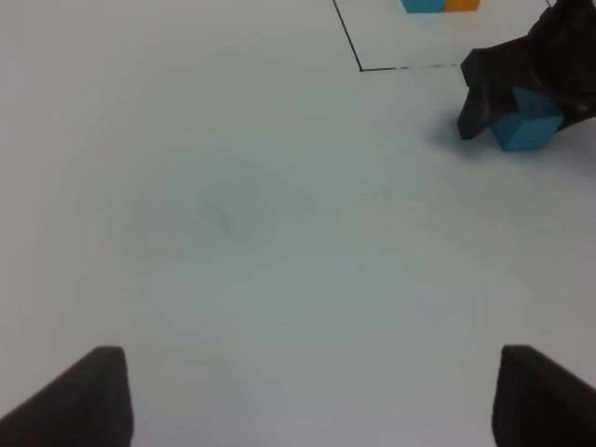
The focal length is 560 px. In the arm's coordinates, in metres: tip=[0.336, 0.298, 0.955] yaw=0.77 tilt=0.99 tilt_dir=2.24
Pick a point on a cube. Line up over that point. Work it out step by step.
Cube: pixel (528, 129)
Where the gripper would land: below the picture
Offset right in the picture ≈ 0.212 m
Offset up in the picture ≈ 0.275 m
Picture right, in the arm's axes = (cos(yaw), sin(yaw)) = (cos(0.77), sin(0.77)) = (0.718, 0.696)
Picture up, in the arm's axes = (-sin(yaw), cos(yaw)) = (-0.696, 0.718)
Move = offset right * picture right + offset up * picture up = 0.212 * (0.718, 0.696) + 0.275 * (-0.696, 0.718) = (-0.039, 0.345) m
Target = tip + move = (0.336, 0.298) + (-0.039, 0.345) = (0.297, 0.643) m
Length of the move = sqrt((-0.039)^2 + 0.345^2) = 0.347 m
Lined up already (within 0.02 m)? 0.347 >= 0.02, so no
